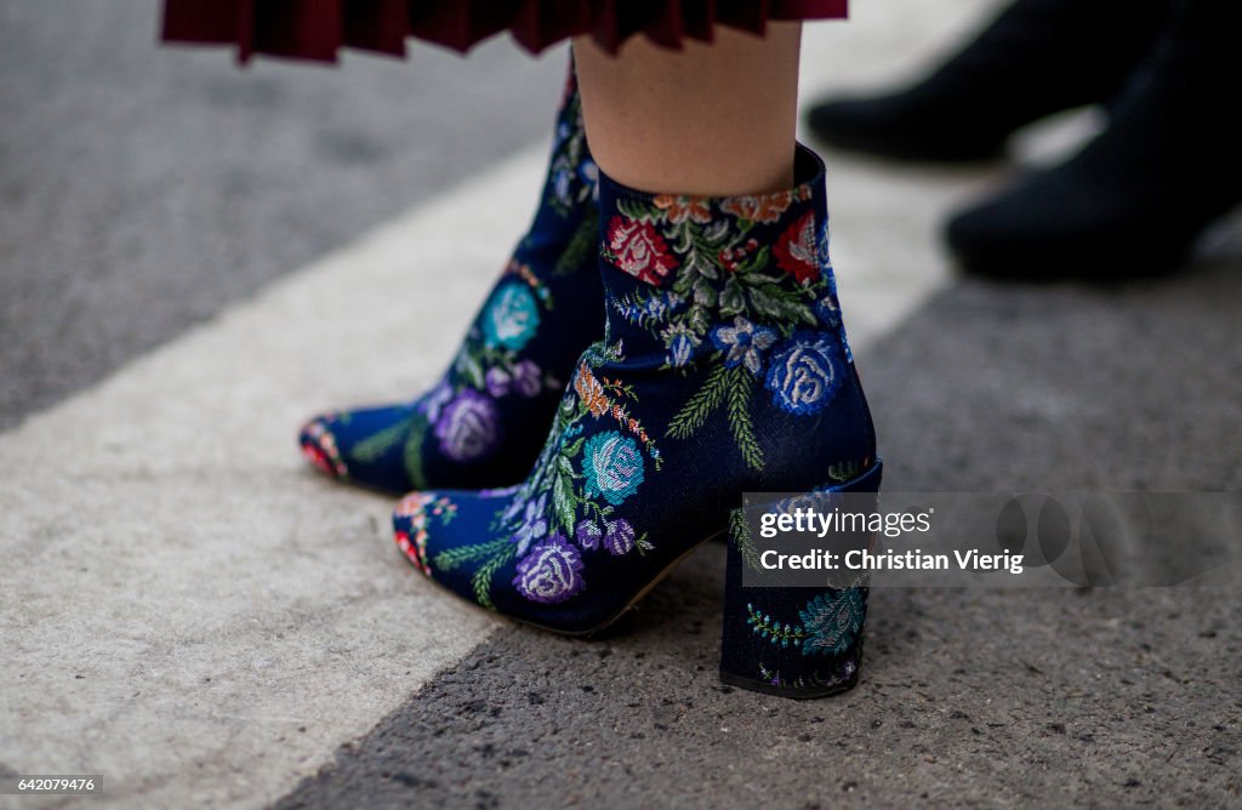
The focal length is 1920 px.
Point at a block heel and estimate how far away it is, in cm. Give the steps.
Pixel: (792, 622)
Opposite edges: (773, 692), (827, 486)
Size in the image = sqrt((827 - 773)**2 + (692 - 486)**2) = 213 px
Physical size ~ 8.9 cm
Distance = focal length * physical size / size in the image = 1920 * 8.9 / 213 = 80.2 cm
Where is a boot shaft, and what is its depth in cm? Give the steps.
Pixel: (735, 331)
Opposite edges: (607, 176), (818, 485)
Size in the image = sqrt((818 - 607)**2 + (485 - 176)**2) = 374 px
Physical size ~ 15.4 cm
Distance = focal length * physical size / size in the image = 1920 * 15.4 / 374 = 79.1 cm
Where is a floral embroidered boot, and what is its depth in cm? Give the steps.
Pixel: (673, 422)
Opposite edges: (535, 623), (822, 165)
Size in the image = sqrt((822 - 535)**2 + (623 - 165)**2) = 540 px
Physical size ~ 22.6 cm
Distance = focal length * physical size / size in the image = 1920 * 22.6 / 540 = 80.4 cm
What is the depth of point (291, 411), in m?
1.050
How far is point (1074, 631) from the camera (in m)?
0.882
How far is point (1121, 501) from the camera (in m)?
0.998
